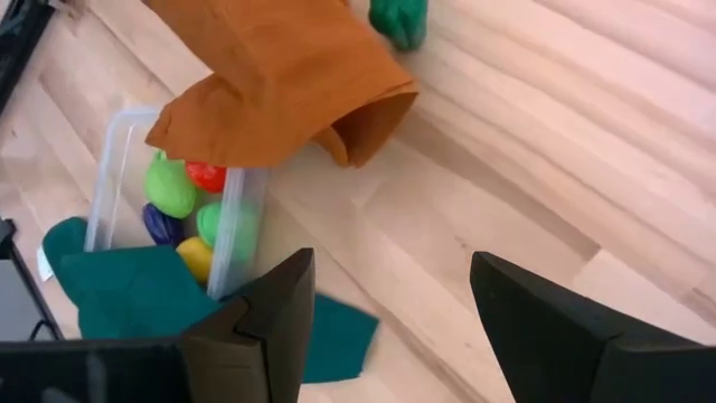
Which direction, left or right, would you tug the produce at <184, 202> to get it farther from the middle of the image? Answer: left
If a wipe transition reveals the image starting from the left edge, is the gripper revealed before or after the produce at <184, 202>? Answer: after
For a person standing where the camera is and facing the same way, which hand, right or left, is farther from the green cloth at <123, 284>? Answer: right
